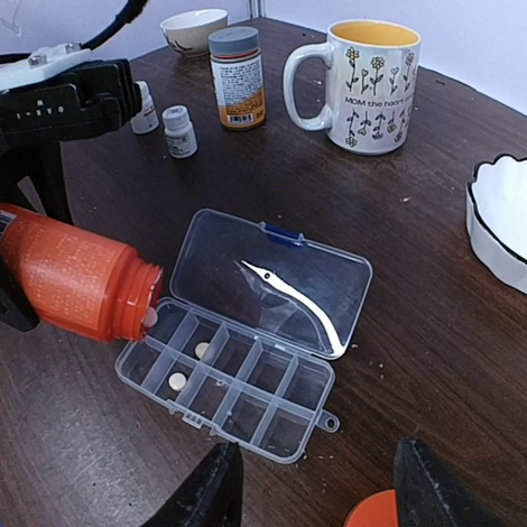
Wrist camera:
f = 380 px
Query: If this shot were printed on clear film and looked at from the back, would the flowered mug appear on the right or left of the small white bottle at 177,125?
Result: Left
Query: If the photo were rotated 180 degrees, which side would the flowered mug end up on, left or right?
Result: Left
